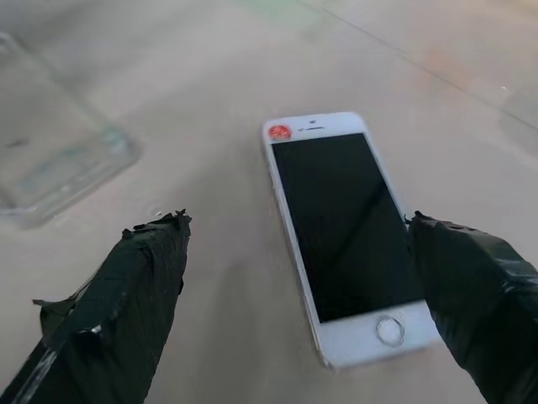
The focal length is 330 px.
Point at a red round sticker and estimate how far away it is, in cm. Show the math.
Position in the image: (279, 132)
Edge pixels: (269, 132), (291, 132)
Apparent span = 291 - 269 = 22 px
True span ~ 1.1 cm
Distance from the camera = focal length * true span / apparent span = 330 * 1.1 / 22 = 16.5 cm
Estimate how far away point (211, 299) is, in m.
0.12
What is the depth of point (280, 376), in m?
0.11
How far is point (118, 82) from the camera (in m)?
0.19
